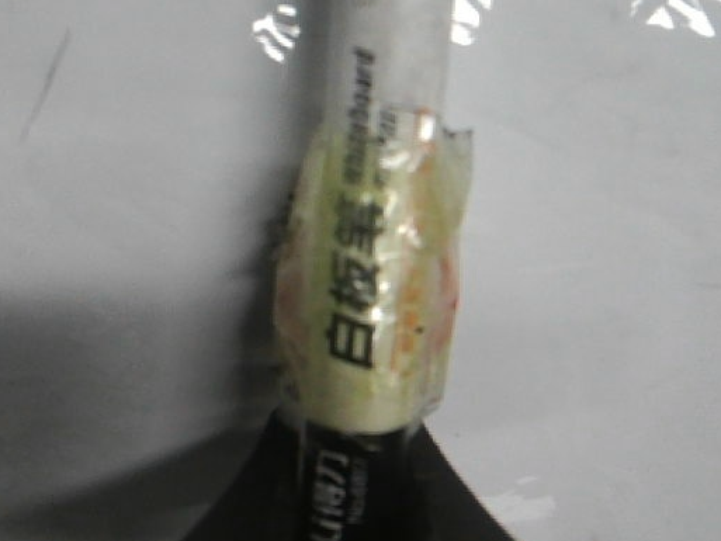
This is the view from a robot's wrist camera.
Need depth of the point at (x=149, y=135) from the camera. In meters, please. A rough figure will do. 0.10 m
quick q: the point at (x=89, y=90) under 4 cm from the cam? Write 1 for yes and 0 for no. 0
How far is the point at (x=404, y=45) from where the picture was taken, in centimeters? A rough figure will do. 8 cm
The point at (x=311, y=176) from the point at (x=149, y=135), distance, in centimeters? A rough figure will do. 3 cm
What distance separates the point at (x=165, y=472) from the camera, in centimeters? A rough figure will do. 13 cm
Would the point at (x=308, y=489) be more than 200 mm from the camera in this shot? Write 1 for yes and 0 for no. 0
